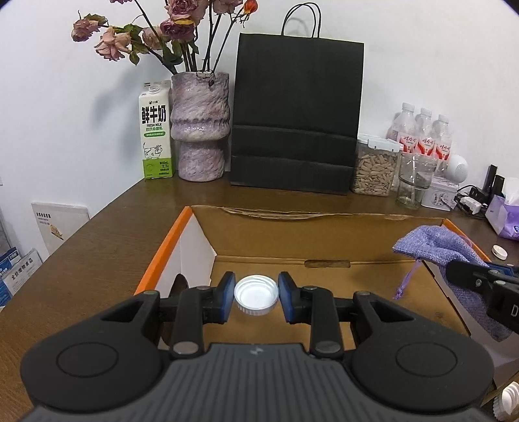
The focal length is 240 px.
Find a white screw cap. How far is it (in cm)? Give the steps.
Position in the image: (256, 292)
Edge pixels: (256, 274), (256, 316)
Apparent size = 316 - 274 = 42 px
Actual size ≈ 2.4 cm
Distance from the camera = focal length · actual size / apparent size = 240 · 2.4 / 42 = 13.7 cm
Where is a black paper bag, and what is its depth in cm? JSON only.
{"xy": [295, 116], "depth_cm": 45.3}
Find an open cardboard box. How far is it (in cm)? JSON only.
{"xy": [311, 224], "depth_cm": 26.7}
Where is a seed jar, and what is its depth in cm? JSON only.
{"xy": [374, 166], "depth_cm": 47.8}
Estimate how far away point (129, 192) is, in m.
0.47
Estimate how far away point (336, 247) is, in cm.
28.1
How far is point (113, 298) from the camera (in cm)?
22.0
